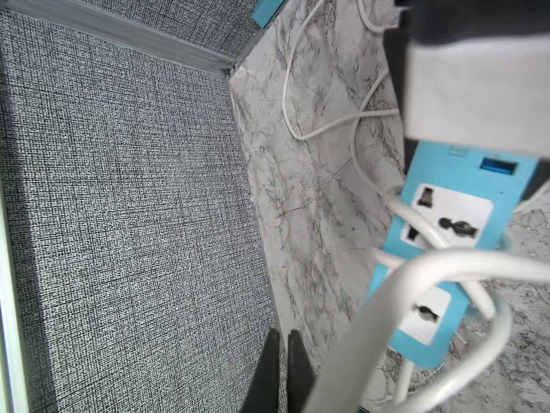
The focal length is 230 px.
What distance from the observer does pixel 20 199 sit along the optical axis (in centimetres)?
38.6

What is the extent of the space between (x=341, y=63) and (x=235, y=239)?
443 mm

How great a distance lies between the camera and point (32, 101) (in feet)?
1.370

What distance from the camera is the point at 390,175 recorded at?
35.9 cm

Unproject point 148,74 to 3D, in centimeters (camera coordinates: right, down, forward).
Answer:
(-29.7, -29.0, 55.4)

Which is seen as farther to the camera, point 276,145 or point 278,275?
point 278,275

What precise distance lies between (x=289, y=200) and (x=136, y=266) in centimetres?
34.4

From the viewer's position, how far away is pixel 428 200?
0.115 meters

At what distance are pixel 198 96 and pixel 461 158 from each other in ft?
2.129

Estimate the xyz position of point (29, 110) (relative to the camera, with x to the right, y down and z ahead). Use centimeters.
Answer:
(-42.7, -15.6, 41.3)

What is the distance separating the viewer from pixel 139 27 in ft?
1.726

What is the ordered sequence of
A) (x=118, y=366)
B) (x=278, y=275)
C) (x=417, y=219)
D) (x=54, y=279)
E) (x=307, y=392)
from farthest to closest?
(x=278, y=275)
(x=118, y=366)
(x=54, y=279)
(x=417, y=219)
(x=307, y=392)

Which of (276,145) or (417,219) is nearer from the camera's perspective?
(417,219)

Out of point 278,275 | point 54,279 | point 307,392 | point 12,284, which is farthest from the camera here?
point 278,275

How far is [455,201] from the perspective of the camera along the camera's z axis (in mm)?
108

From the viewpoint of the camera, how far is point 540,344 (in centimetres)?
25.6

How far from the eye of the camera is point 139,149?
51.5 cm

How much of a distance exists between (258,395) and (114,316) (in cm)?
50.4

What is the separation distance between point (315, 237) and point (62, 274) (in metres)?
0.460

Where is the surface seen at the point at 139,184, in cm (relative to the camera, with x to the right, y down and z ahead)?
(-29.1, -4.4, 50.4)

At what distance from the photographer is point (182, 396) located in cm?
48.3

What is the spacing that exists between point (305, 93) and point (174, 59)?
1.227 feet

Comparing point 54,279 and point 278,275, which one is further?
point 278,275
